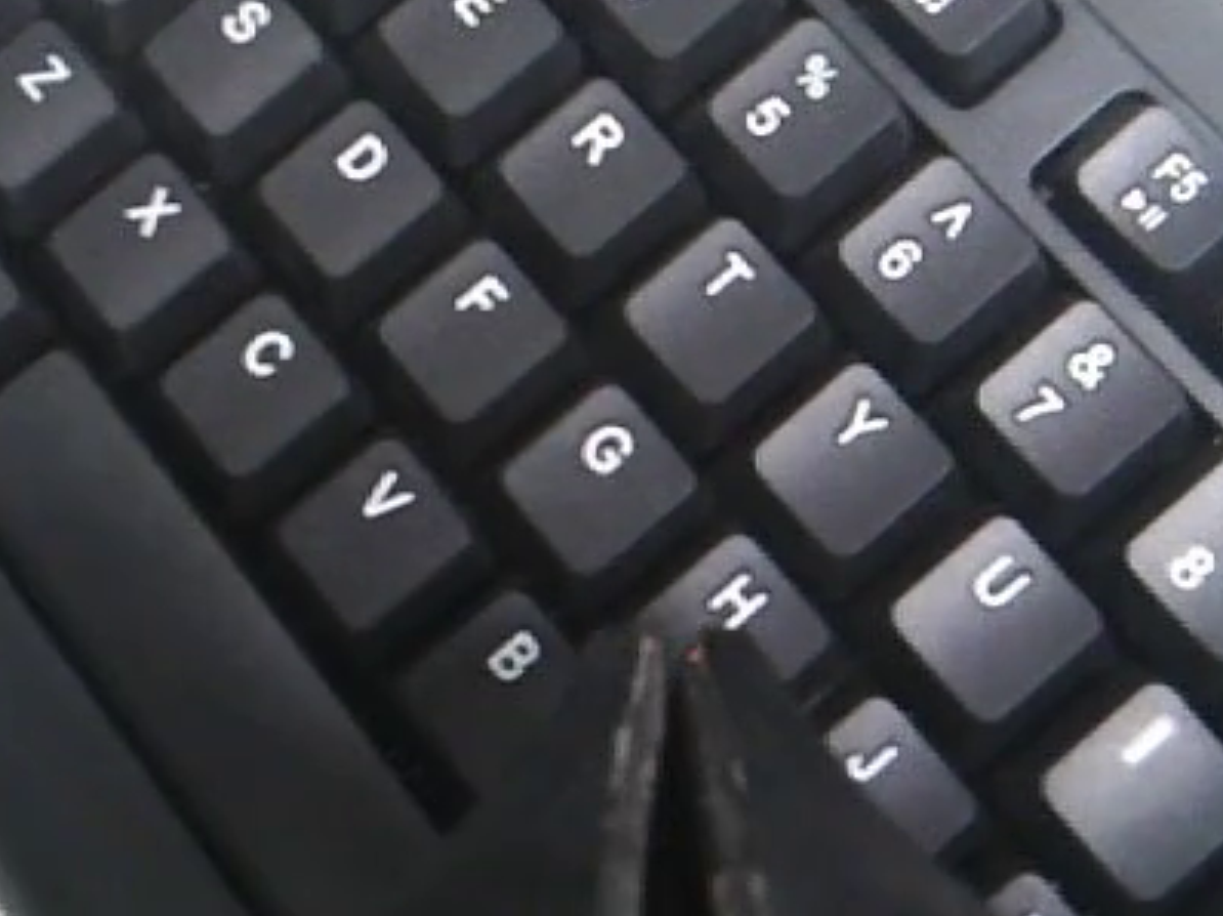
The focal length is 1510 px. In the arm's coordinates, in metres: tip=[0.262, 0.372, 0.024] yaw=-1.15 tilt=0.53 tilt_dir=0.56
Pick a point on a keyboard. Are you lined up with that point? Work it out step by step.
Keyboard: at (376, 182)
Going straight down, the gripper lands at: (674, 803)
Gap right in the image ≈ -0.031 m
Gap up in the image ≈ 0.059 m
Image right, in the arm's axes = (cos(yaw), sin(yaw)) = (cos(-1.15), sin(-1.15)) = (0.408, -0.913)
Image up, in the arm's axes = (-sin(yaw), cos(yaw)) = (0.913, 0.408)
Move = gap right × image right + gap up × image up = -0.031 × (0.408, -0.913) + 0.059 × (0.913, 0.408) = (0.041, 0.052) m
Goal = tip + move = (0.262, 0.372) + (0.041, 0.052) = (0.303, 0.424) m
Length of the move = √(0.041² + 0.052²) = 0.066 m
Lined up (within 0.02 m)? 0.066 ≥ 0.02, so no
